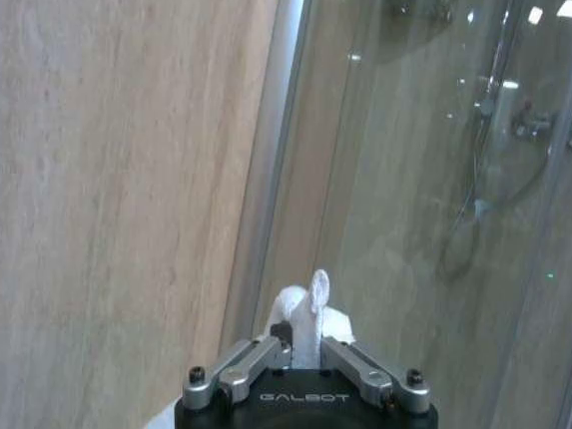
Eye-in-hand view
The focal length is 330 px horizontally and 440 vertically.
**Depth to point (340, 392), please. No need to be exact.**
0.13 m

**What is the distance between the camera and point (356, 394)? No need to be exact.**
0.12 m

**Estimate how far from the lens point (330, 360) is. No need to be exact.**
0.15 m

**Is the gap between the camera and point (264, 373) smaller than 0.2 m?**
yep

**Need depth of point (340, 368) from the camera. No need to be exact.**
0.14 m

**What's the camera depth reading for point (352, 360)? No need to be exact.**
0.14 m

